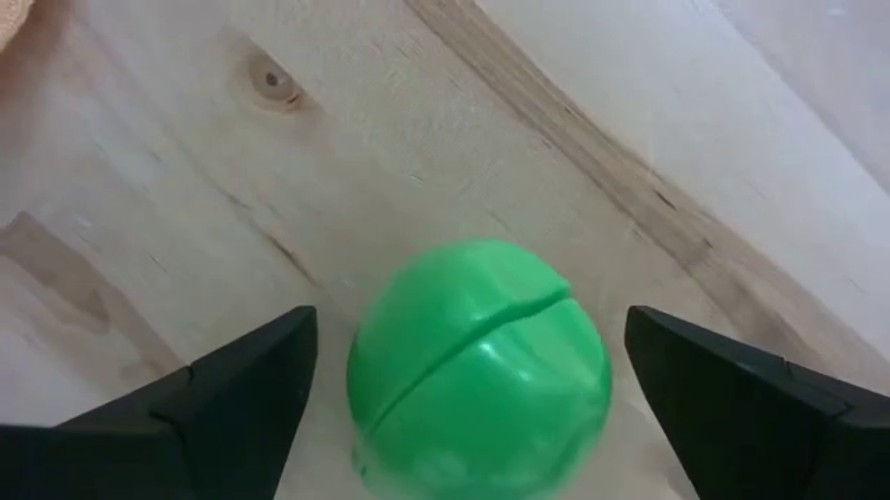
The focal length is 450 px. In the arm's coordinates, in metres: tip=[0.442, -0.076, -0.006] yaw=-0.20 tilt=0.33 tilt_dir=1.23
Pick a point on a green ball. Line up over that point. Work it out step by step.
Green ball: pixel (479, 368)
Going straight down, the gripper lands at: (486, 325)
Offset right in the image ≈ -0.005 m
Offset up in the image ≈ -0.003 m
Image right, in the arm's axes = (cos(yaw), sin(yaw)) = (cos(-0.20), sin(-0.20)) = (0.980, -0.199)
Image up, in the arm's axes = (-sin(yaw), cos(yaw)) = (0.199, 0.980)
Move = offset right × image right + offset up × image up = -0.005 × (0.980, -0.199) + (-0.003) × (0.199, 0.980) = (-0.005, -0.002) m
New position = tip + move = (0.442, -0.076) + (-0.005, -0.002) = (0.437, -0.078) m
Length of the move = √((-0.005)² + (-0.002)²) = 0.005 m
Lined up before the move (within 0.02 m)? 0.005 < 0.02, so yes
